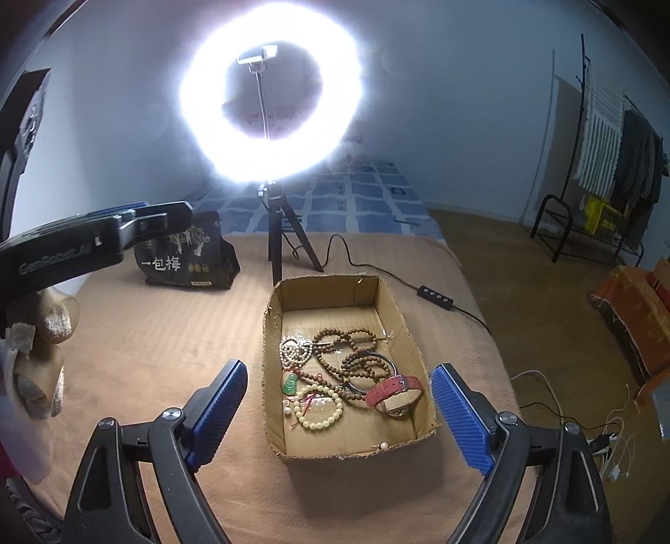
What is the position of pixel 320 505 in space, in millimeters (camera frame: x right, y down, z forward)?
(-17, 230, 205)

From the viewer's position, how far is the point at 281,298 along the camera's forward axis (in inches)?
15.77

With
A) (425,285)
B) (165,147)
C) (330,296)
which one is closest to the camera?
(330,296)

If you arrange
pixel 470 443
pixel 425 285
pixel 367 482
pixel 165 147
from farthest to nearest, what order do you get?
pixel 165 147
pixel 425 285
pixel 367 482
pixel 470 443

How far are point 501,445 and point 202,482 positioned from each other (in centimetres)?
30.9

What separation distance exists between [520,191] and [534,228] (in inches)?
12.60

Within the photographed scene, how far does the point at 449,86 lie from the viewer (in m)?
1.12

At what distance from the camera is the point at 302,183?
1.01 m

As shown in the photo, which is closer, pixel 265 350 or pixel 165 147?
pixel 265 350

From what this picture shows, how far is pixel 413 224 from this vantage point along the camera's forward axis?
0.73 metres

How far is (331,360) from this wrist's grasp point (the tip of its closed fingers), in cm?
23.1

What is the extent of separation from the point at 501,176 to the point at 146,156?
2102 millimetres

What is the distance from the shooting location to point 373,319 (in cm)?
41.2

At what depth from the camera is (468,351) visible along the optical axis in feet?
1.20

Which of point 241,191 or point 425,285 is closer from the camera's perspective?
point 425,285

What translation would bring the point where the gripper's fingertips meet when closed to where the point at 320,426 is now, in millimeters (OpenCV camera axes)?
(-19, 120, 140)

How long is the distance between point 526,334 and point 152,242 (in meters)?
1.24

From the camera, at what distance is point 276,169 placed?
0.36m

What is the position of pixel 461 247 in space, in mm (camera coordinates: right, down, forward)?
(697, -243, 1307)

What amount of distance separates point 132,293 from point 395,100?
164.1cm

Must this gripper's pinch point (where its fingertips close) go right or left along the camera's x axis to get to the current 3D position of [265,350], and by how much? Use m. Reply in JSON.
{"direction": "left", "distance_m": 0.085}

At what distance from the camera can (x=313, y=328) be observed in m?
0.39

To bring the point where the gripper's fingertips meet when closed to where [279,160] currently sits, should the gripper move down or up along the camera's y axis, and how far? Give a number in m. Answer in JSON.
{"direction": "up", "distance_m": 0.232}

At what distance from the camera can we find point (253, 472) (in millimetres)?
229

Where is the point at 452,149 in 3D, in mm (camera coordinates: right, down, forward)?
(771, -946, 1412)

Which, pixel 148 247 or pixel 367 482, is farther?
pixel 148 247

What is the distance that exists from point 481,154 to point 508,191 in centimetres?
37.9
